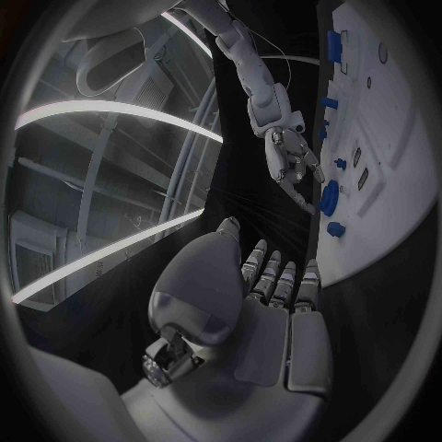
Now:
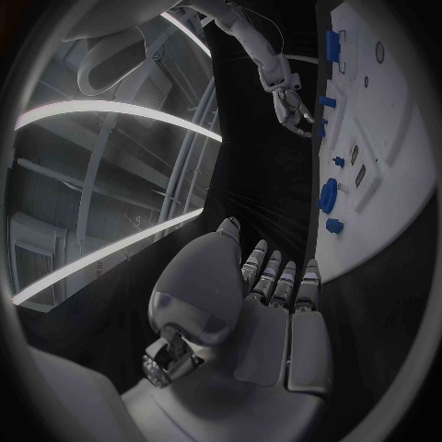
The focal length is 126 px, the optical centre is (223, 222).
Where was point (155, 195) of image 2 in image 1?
[155, 195]
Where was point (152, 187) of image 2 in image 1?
[153, 187]
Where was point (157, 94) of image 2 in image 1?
[158, 94]
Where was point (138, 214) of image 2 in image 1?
[139, 214]
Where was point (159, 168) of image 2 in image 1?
[160, 168]
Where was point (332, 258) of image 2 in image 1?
[334, 262]
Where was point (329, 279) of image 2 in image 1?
[331, 283]
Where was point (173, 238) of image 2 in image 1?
[174, 238]
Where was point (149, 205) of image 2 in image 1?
[150, 206]
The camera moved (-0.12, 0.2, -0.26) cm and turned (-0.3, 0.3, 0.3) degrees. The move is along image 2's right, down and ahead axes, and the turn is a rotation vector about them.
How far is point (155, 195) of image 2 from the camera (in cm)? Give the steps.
In image 1: (155, 195)
Lens distortion: too large to triangulate
Depth ≈ 218.9 cm
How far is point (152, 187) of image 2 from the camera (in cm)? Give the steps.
In image 1: (153, 187)
Lens distortion: too large to triangulate
Depth ≈ 210.7 cm
